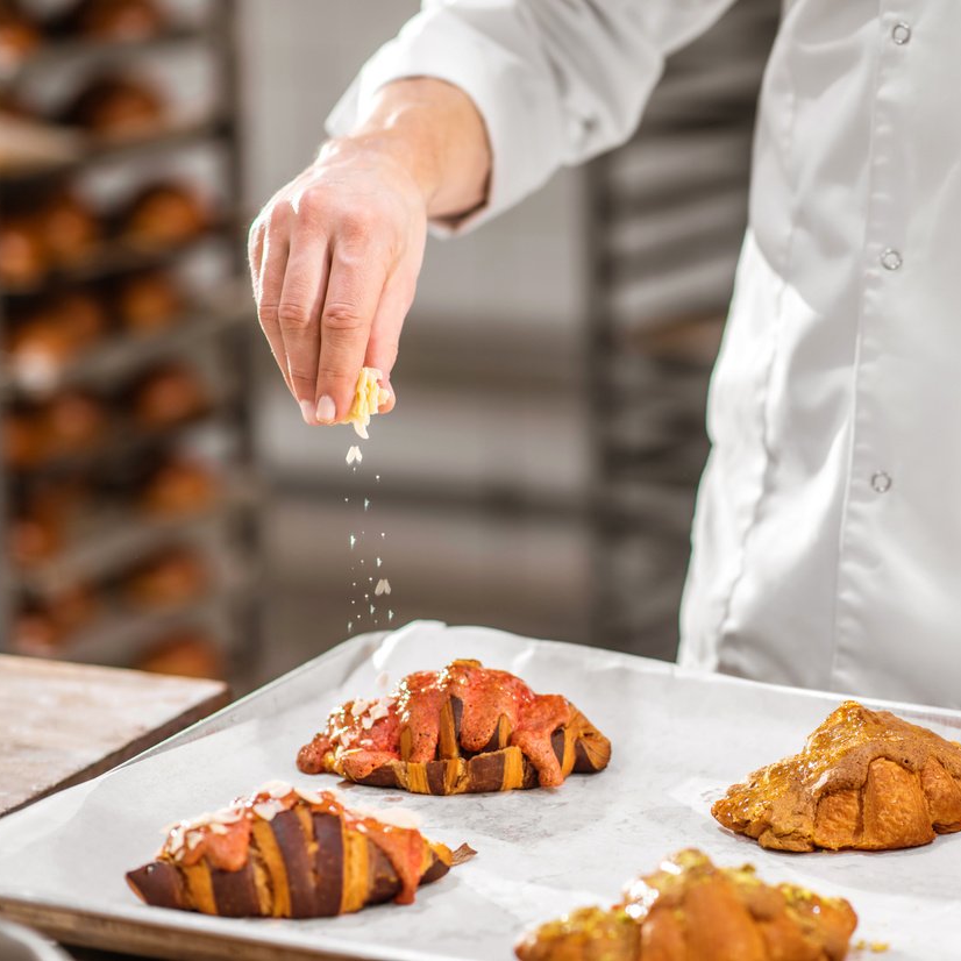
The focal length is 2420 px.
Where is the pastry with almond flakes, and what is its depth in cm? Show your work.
Position in the image: (458, 735)
Opposite edges: (297, 755), (603, 735)
Size in pixels = sqrt((603 - 297)^2 + (755 - 735)^2) = 307 px
Real size ≈ 14.5 cm
Distance from the camera = focal length * real size / size in pixels = 2420 * 14.5 / 307 = 114.3 cm
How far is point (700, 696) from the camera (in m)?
1.219
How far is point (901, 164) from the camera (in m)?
1.266
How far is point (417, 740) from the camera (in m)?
1.139
